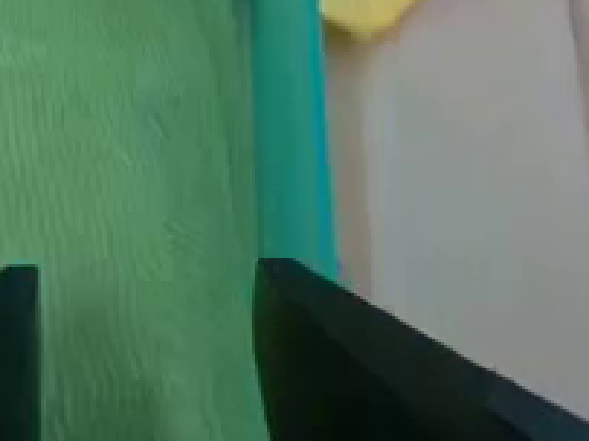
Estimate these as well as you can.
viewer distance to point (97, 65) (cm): 14
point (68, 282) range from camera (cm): 13
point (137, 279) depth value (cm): 13
